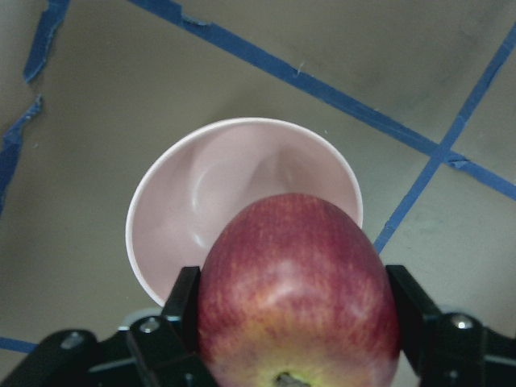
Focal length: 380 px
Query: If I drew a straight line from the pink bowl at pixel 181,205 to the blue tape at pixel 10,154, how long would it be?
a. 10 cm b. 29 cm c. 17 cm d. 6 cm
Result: a
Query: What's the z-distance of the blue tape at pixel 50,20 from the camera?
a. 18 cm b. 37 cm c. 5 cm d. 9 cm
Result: a
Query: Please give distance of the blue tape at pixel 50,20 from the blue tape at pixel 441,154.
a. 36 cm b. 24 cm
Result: b
